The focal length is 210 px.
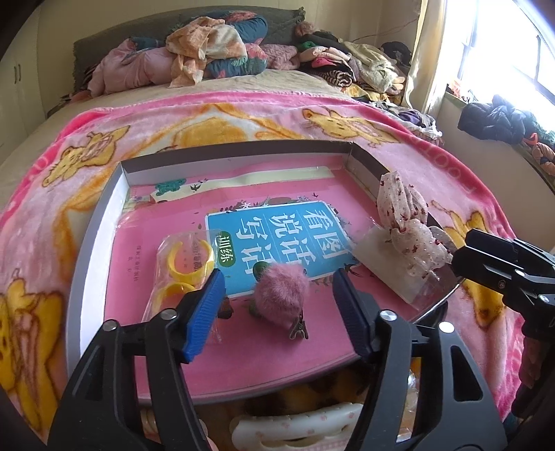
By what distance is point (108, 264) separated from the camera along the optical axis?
0.451 feet

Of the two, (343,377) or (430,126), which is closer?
(343,377)

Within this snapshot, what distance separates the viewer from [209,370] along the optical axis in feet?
0.331

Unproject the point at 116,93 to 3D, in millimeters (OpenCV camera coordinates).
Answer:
(-889, -701, 768)

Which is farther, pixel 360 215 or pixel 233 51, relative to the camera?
pixel 233 51

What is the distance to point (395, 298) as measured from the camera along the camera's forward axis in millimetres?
147

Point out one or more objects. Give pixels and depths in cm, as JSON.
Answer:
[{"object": "fluffy pink pom-pom hair clip", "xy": [281, 295], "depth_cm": 11.1}, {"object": "shallow grey cardboard box", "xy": [93, 239], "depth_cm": 12.2}]

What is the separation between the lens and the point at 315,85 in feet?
2.727

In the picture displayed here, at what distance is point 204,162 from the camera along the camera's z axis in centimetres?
22.7

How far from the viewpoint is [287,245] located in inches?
6.86

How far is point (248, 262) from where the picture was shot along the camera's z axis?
0.159 m

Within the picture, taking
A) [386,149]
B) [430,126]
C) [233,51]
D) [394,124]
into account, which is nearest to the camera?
[386,149]

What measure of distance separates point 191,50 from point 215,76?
0.190 m

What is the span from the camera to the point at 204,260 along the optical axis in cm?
14.0

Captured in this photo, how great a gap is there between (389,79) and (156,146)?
1637 millimetres

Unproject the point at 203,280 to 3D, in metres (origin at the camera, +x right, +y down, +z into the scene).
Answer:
(-0.048, 0.039, 0.129)

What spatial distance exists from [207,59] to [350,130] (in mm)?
855

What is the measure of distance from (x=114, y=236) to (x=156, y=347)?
0.156 m
